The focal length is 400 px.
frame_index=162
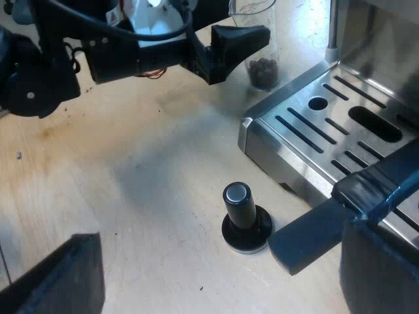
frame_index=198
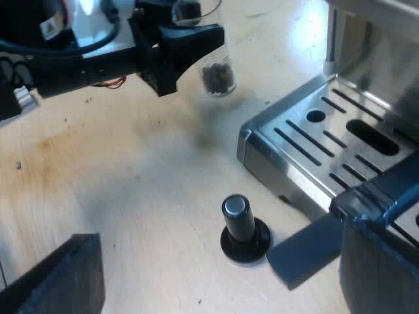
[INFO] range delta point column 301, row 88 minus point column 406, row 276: 36.6 cm.
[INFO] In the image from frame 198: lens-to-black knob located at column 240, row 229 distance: 35.8 cm.
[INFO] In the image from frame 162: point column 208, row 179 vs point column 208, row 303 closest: Point column 208, row 303.
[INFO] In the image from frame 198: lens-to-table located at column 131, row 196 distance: 46.6 cm.
